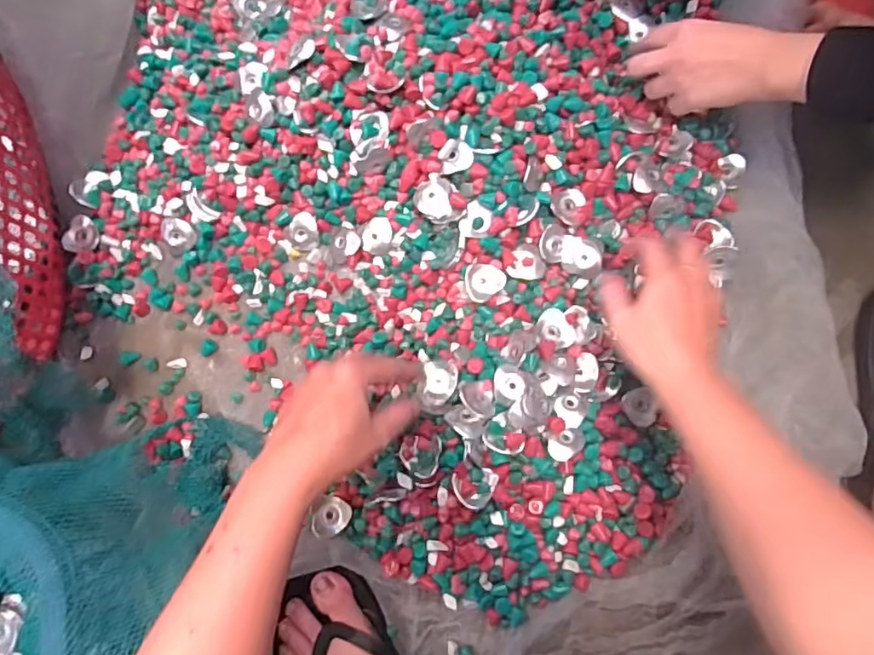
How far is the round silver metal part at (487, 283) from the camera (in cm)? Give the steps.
Opposite edges: (463, 281), (506, 281)
Real size ≈ 3.9 cm
Size in the image = 506 − 463 = 43 px
Focal length ≈ 590 px
Depth = focal length × real size / size in the image = 590 × 3.9 / 43 = 53.5 cm
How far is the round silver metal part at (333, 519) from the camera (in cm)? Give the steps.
Opposite edges: (310, 516), (352, 516)
Real size ≈ 3.6 cm
Size in the image = 352 − 310 = 42 px
Depth = focal length × real size / size in the image = 590 × 3.6 / 42 = 50.6 cm
